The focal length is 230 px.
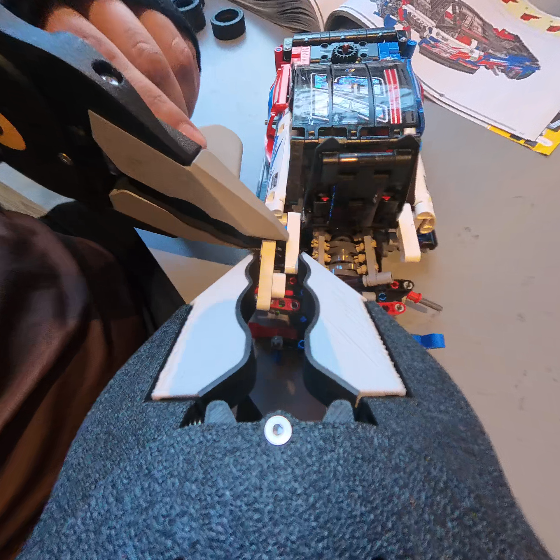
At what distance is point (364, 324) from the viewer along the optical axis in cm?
8.5

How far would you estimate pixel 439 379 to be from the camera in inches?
2.63

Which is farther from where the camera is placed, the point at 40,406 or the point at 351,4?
the point at 351,4

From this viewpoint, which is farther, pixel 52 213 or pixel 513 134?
pixel 52 213

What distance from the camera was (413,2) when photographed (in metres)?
0.24

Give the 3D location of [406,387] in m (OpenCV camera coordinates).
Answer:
(0.035, 0.030, 0.065)

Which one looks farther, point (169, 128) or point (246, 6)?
point (246, 6)

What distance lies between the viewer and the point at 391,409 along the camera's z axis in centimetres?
6.0

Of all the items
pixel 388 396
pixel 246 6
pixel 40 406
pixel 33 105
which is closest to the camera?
pixel 388 396

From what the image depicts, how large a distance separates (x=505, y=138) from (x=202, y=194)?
278 millimetres

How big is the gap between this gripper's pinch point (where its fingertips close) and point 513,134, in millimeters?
254

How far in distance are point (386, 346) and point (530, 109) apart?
31.1cm

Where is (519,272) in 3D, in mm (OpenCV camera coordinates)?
(176, -6, 172)

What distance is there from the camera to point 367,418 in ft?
0.20

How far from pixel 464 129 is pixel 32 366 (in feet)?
1.34

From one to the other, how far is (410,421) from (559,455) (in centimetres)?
16.2

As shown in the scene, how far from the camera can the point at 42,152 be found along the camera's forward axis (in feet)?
0.36

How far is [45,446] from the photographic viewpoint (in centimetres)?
17.1

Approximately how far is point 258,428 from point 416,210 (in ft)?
0.50

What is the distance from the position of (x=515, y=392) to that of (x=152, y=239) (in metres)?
0.28

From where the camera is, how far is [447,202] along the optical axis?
0.20 m

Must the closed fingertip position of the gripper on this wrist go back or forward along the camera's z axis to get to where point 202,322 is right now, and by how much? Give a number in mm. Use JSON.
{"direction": "back", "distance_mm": 67}

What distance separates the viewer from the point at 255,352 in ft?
0.55

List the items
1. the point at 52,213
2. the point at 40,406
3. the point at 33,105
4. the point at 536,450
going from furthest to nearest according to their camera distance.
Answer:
the point at 52,213 > the point at 40,406 > the point at 536,450 > the point at 33,105

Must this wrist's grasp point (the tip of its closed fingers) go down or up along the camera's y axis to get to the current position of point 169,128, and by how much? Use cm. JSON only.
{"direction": "up", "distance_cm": 5.1}

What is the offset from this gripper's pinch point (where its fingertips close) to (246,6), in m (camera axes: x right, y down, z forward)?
(-0.045, -0.356, 0.165)

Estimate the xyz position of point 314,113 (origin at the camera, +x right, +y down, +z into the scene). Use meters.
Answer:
(0.020, -0.097, 0.138)
